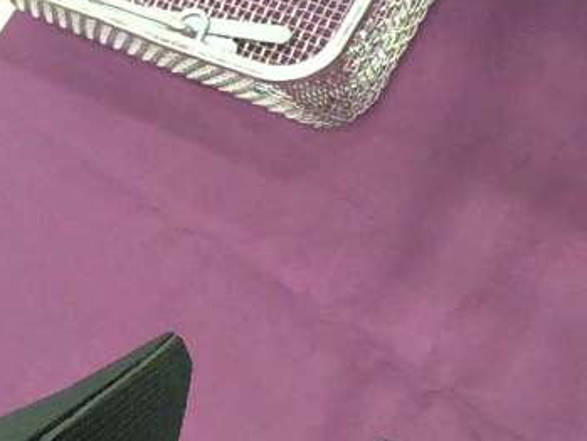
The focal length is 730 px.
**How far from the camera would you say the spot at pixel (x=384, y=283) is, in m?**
Around 0.318 metres.

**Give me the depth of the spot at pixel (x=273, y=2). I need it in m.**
It's roughly 0.381 metres from the lens.

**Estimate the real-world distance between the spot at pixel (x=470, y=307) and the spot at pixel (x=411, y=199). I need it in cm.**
That's roughly 5.6 centimetres.

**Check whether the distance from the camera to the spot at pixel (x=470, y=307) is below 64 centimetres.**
Yes

